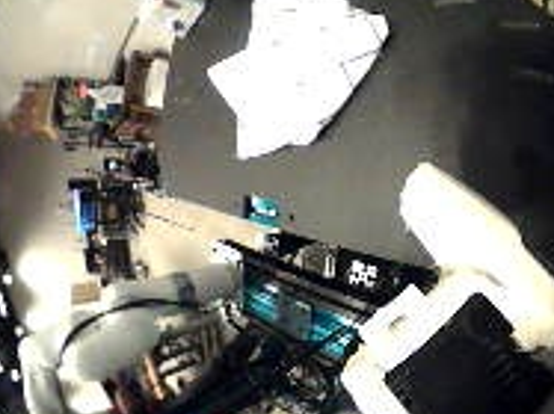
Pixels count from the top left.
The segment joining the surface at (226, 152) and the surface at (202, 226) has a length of 1780 mm.
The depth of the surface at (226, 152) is 459 mm.
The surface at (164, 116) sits 738 mm from the camera.
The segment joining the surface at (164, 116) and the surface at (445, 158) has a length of 852 mm.
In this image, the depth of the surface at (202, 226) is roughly 2107 mm.
